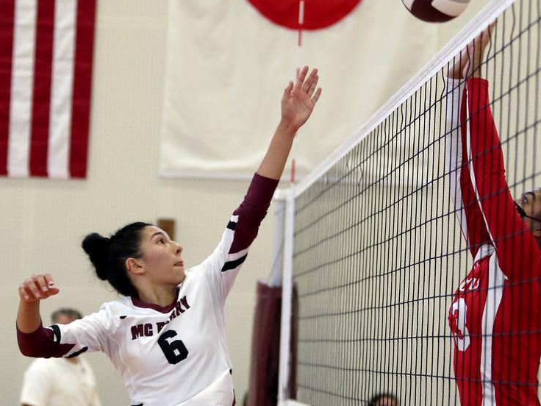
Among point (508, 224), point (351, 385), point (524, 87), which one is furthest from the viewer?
point (524, 87)

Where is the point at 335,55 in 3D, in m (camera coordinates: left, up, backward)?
(-0.58, 1.31, -15.06)

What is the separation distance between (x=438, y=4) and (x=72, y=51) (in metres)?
8.53

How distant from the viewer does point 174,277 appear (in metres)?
6.28

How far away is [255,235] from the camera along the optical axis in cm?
615

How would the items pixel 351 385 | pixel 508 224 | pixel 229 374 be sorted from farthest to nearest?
pixel 351 385 → pixel 229 374 → pixel 508 224

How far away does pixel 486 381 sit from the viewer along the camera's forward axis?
198 inches

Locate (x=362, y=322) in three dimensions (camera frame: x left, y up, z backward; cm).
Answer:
(-50, -66, -935)

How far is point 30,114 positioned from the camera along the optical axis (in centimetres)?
1478

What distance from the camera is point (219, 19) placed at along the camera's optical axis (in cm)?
1495

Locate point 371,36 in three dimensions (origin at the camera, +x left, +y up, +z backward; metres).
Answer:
(-0.90, 1.48, -15.09)

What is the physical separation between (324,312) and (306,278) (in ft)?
1.30

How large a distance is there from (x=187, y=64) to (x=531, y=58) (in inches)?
118

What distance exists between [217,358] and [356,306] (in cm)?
386

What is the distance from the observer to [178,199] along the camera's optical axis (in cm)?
1501

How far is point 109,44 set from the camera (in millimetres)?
15063

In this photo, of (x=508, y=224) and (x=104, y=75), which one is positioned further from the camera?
(x=104, y=75)

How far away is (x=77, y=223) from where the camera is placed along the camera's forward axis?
14849mm

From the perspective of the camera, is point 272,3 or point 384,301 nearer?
point 384,301

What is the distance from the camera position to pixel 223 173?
14.9 meters

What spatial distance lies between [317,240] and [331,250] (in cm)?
24

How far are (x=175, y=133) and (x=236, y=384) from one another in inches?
88.9

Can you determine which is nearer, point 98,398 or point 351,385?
point 351,385
